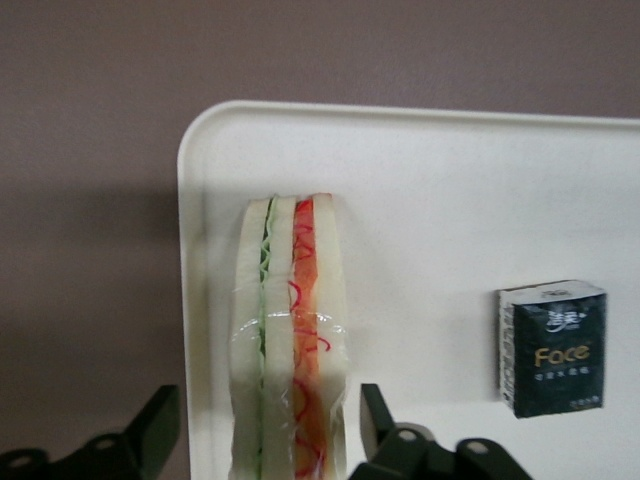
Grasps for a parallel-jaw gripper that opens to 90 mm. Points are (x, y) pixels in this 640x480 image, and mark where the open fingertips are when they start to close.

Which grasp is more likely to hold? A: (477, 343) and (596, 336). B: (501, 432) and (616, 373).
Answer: A

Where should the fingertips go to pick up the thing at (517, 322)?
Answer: [[476, 312], [603, 285]]

